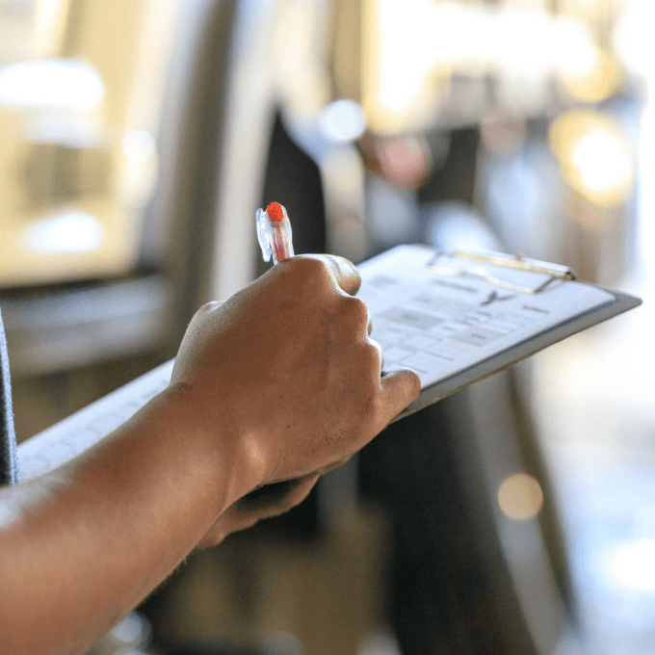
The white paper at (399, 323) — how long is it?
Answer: 11.6 inches
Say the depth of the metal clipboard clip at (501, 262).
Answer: 24.6 inches
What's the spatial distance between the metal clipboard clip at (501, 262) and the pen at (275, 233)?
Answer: 6.7 inches
